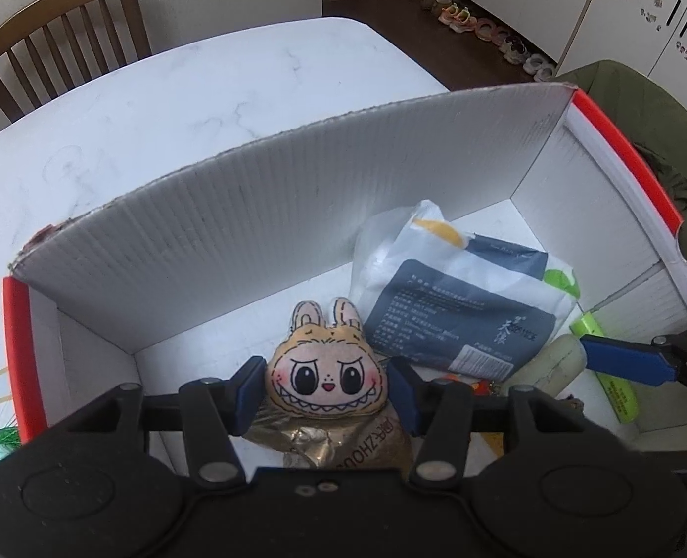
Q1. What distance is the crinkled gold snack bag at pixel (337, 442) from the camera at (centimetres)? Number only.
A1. 13.7

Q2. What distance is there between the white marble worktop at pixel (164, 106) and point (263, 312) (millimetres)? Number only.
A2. 220

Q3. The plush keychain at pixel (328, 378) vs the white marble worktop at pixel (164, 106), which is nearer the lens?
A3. plush keychain

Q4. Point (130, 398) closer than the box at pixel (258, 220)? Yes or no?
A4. yes

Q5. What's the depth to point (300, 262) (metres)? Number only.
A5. 0.193

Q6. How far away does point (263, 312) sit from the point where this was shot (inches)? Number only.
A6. 8.0

